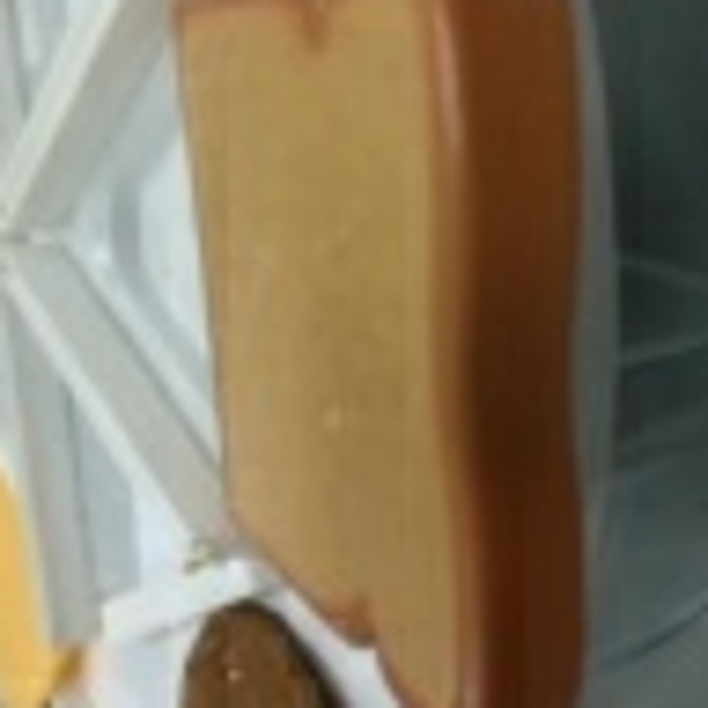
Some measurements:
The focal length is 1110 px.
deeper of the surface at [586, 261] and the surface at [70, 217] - The surface at [70, 217].
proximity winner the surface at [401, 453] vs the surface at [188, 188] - The surface at [401, 453].
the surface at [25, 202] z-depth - 21 cm.
